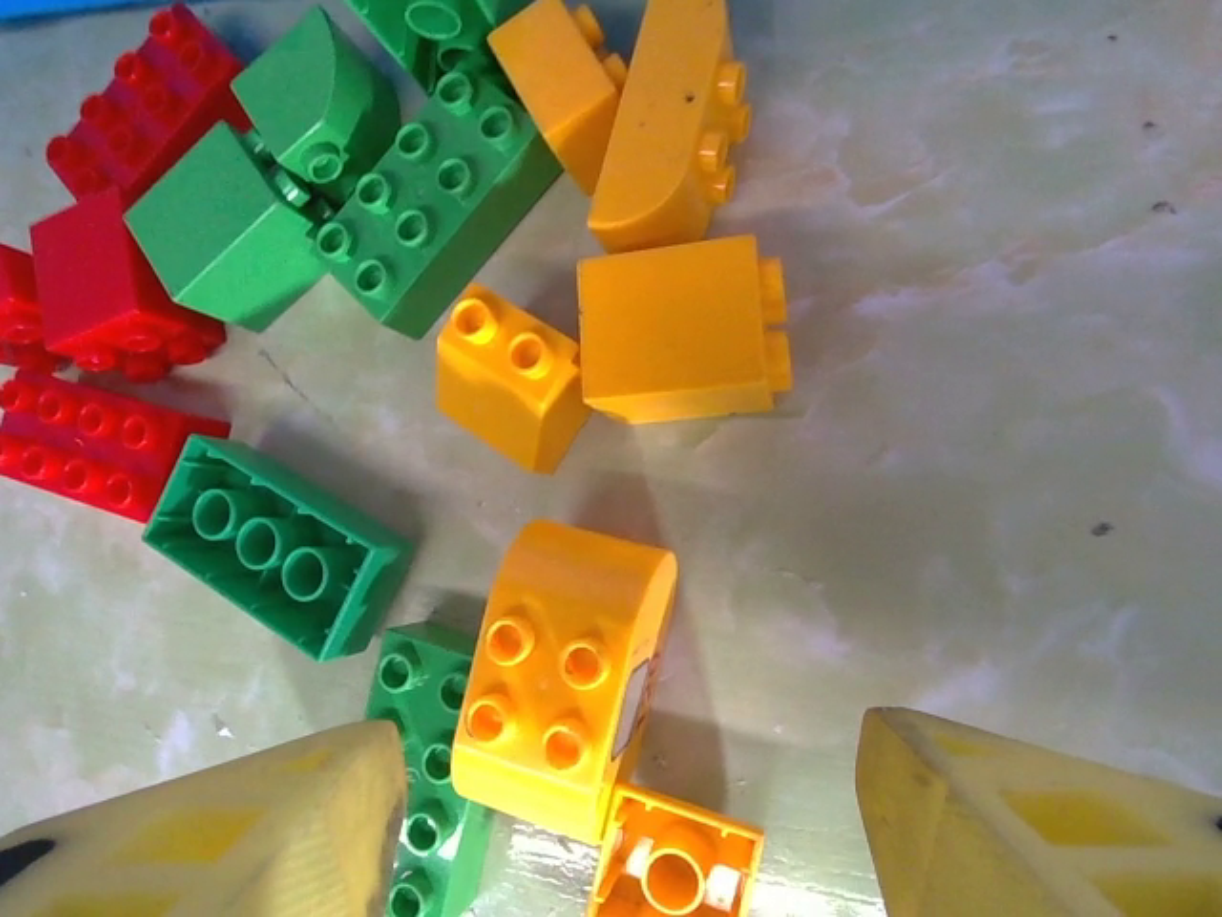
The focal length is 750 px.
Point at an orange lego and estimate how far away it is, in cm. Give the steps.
Location: (569, 85)
Edges: (531, 117), (620, 61)
Apparent size = sqrt((620 - 531)^2 + (117 - 61)^2) = 105 px
True size: about 2.4 cm
Distance from the camera = focal length * true size / apparent size = 750 * 2.4 / 105 = 17.1 cm
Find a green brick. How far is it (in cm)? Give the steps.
Location: (302, 562)
Edges: (169, 484), (383, 613)
Apparent size = sqrt((383 - 169)^2 + (613 - 484)^2) = 250 px
True size: about 6.7 cm
Distance from the camera = focal length * true size / apparent size = 750 * 6.7 / 250 = 20.1 cm
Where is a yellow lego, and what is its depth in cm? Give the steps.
Location: (579, 602)
Edges: (528, 820), (597, 534)
Apparent size = sqrt((597 - 528)^2 + (820 - 534)^2) = 294 px
True size: about 5.9 cm
Distance from the camera = focal length * true size / apparent size = 750 * 5.9 / 294 = 15.1 cm
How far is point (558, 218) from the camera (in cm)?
19.8
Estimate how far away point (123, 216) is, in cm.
19.7
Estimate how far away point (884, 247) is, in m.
0.175
